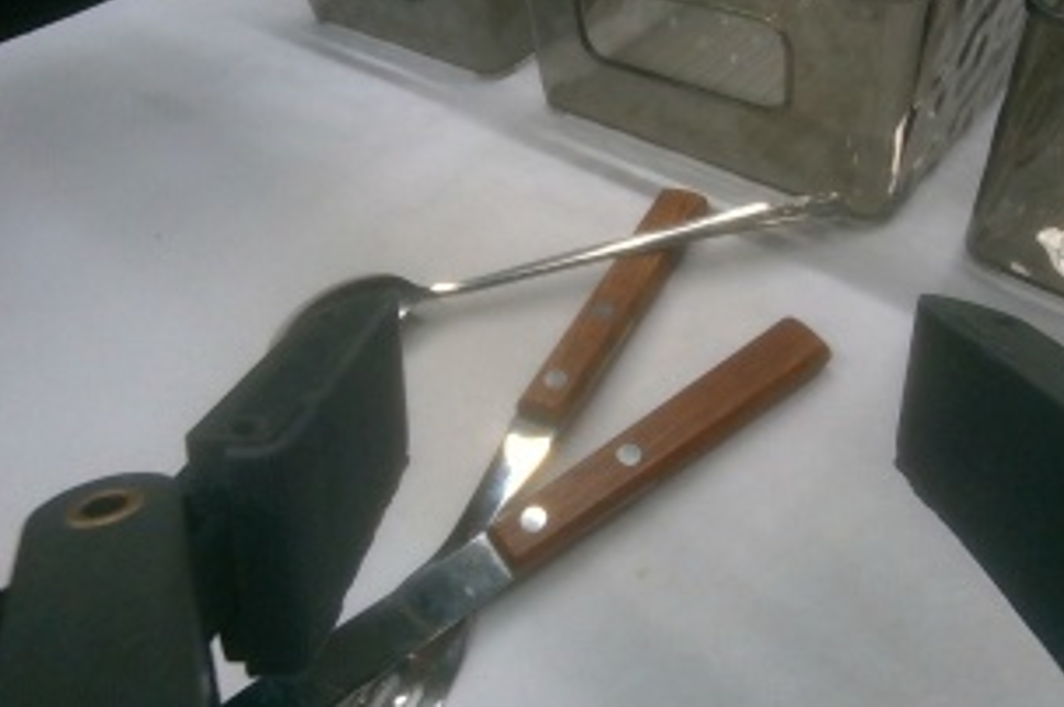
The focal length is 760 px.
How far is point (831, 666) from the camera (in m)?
0.153
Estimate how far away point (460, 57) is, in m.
0.344
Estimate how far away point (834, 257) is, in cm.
23.3
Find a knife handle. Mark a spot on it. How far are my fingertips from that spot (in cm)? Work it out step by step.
Where the fingertips would meet: at (643, 331), depth ≈ 11.2 cm
Knife handle: at (768, 369), depth ≈ 19.4 cm
Ahead = object depth - fingertip depth = 19.4 - 11.2 = 8.2 cm
Right of the fingertips ≈ 3.8 cm
Down from the fingertips ≈ 1.4 cm
Distance = sqrt(ahead^2 + right^2 + down^2) = sqrt(8.2^2 + 3.8^2 + 1.4^2) = 9.1 cm
